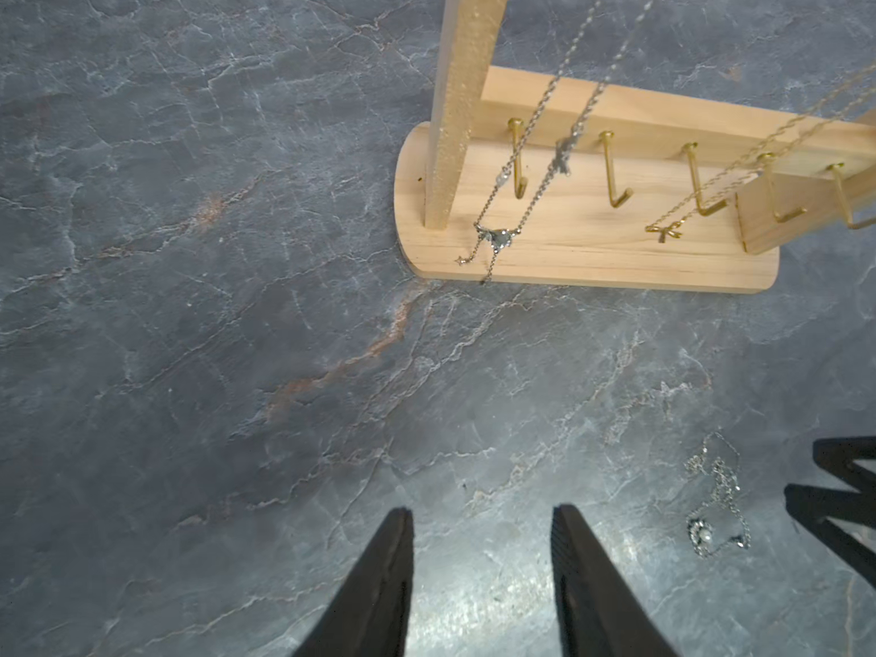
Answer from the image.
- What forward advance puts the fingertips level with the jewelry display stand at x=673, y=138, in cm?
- ~11.8 cm
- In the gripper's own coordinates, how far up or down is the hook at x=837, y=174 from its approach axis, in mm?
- 59 mm up
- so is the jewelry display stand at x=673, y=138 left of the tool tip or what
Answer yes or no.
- no
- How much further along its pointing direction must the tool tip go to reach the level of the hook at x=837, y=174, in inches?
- ~5.2 in
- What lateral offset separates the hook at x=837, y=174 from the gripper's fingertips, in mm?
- 177 mm to the right
